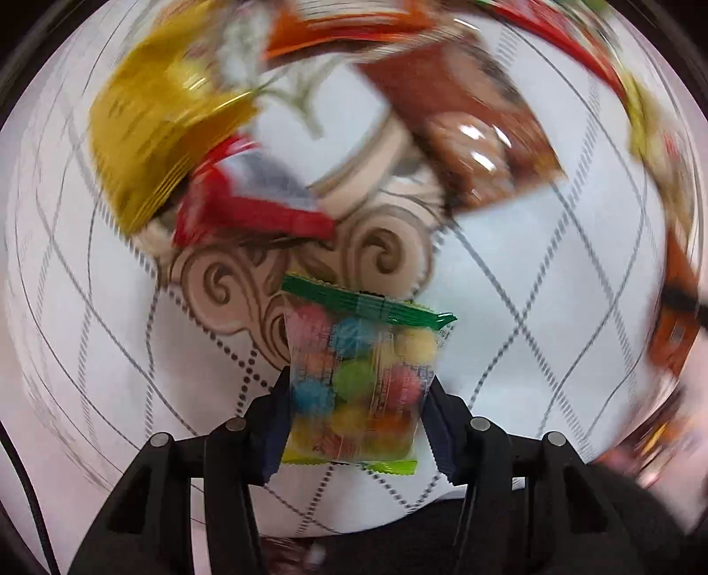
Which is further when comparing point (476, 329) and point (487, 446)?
point (476, 329)

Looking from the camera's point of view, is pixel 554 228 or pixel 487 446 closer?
pixel 487 446

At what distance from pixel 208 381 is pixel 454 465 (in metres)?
0.11

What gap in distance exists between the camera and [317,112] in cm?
8.9

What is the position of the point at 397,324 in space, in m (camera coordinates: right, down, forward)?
(0.014, 0.008, 0.090)

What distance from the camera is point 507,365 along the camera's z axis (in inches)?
4.45

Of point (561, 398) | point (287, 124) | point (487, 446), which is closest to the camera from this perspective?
point (487, 446)

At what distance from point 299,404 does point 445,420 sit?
0.169ft

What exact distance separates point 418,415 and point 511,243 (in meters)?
0.08

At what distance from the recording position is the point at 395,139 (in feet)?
0.30

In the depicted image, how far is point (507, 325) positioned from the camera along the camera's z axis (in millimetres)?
110

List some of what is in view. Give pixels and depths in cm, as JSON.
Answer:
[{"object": "white patterned tablecloth", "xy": [552, 309], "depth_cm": 10.6}]

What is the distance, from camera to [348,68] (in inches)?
3.26

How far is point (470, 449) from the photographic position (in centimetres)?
6.4

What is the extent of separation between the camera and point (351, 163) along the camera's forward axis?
9.4 centimetres

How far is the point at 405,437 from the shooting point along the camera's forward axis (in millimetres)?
94

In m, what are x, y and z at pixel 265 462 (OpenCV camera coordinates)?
(-0.025, 0.046, 0.063)

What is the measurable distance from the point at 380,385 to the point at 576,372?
4.70 inches
